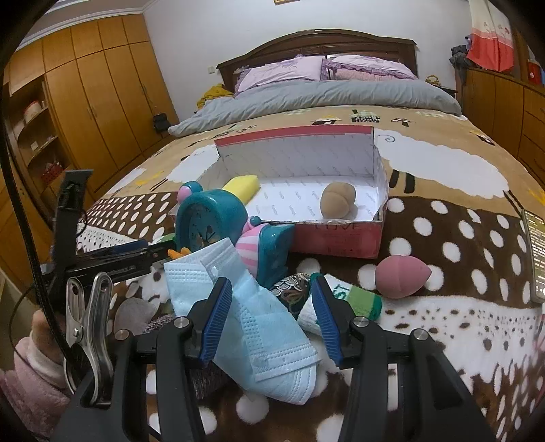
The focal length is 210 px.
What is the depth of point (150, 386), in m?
0.133
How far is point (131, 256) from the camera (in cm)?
15.7
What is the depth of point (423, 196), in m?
0.239
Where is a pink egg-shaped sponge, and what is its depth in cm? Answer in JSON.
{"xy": [402, 276], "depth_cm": 14.4}
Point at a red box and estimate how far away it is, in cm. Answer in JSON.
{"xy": [337, 243], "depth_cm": 20.1}
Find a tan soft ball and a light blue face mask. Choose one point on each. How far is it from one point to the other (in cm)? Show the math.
Tan soft ball: at (337, 200), depth ~ 23.4 cm
Light blue face mask: at (258, 326), depth ~ 11.7 cm
Difference across the image ~ 12.4 cm
Depth difference = 23.4 - 11.7 = 11.7 cm
Distance = sqrt(difference across the image**2 + depth difference**2) = sqrt(12.4**2 + 11.7**2) = 17.0 cm
